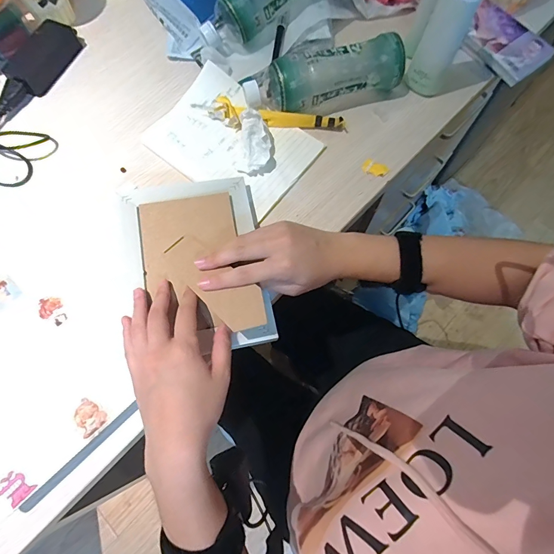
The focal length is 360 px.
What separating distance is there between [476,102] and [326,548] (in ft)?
2.421

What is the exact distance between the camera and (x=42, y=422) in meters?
0.347

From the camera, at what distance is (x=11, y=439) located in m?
0.345

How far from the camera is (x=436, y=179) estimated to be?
115.5cm

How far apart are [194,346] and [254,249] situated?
4.20 inches

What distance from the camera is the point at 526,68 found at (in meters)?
0.475

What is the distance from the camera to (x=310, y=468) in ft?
1.496

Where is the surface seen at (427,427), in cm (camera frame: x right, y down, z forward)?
(10.4, 10.4, 24.5)

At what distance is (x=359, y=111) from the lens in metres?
0.485

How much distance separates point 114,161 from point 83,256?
14.8 centimetres

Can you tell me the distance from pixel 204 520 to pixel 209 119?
0.449m

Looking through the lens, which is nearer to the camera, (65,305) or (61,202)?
(65,305)

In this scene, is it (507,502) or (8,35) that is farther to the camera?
(8,35)

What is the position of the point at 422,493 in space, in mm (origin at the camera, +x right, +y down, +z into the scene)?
(84, 126, 207)

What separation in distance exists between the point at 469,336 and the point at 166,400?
43.66 inches

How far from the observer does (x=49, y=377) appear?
0.359 metres

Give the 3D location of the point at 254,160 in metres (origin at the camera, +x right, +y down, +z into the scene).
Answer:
(-0.029, -0.144, 0.442)

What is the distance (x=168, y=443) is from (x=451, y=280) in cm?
30.3

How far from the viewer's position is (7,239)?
433 mm

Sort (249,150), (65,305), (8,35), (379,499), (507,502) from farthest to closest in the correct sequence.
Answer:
(8,35), (249,150), (65,305), (379,499), (507,502)

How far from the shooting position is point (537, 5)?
0.542 meters

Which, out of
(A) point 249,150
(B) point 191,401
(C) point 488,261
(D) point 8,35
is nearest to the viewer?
(B) point 191,401

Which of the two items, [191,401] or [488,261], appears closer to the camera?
[191,401]
